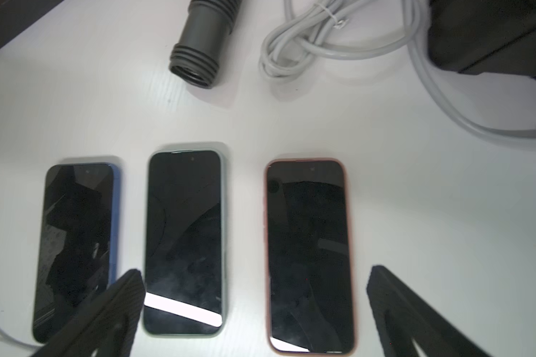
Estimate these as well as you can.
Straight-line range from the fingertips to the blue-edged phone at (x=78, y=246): 21.0 centimetres.
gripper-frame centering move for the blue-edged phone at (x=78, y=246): Left: 16.3 centimetres, then down: 9.1 centimetres.
